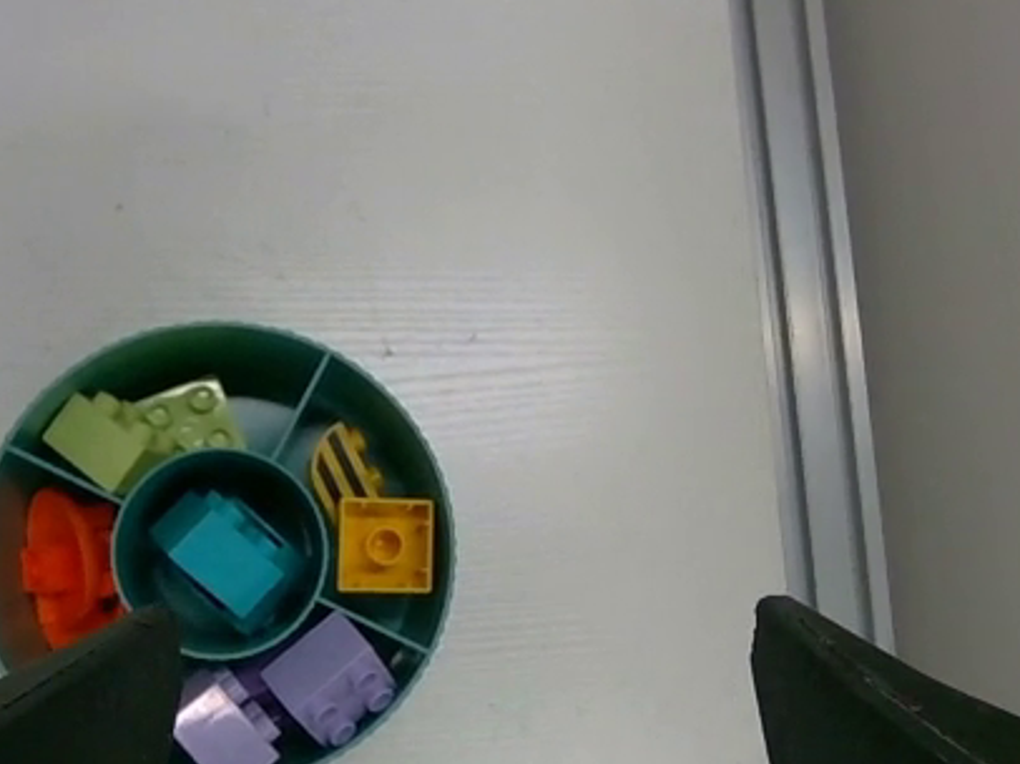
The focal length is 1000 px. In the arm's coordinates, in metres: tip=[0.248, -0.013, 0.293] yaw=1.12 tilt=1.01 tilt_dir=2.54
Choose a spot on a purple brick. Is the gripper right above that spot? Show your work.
Purple brick: pixel (330, 677)
Spot straight below the gripper: (360, 620)
Gap right in the image: about -0.011 m
Gap up in the image: about -0.017 m
Image right, in the arm's axes = (cos(yaw), sin(yaw)) = (cos(1.12), sin(1.12)) = (0.436, 0.900)
Image up, in the arm's axes = (-sin(yaw), cos(yaw)) = (-0.900, 0.436)
Move = gap right * image right + gap up * image up = -0.011 * (0.436, 0.900) + (-0.017) * (-0.900, 0.436) = (0.011, -0.017) m
Goal = tip + move = (0.248, -0.013) + (0.011, -0.017) = (0.259, -0.030) m
Distance to move = sqrt(0.011^2 + (-0.017)^2) = 0.02025 m
Lined up (within 0.02 m)? 0.02025 >= 0.02, so no
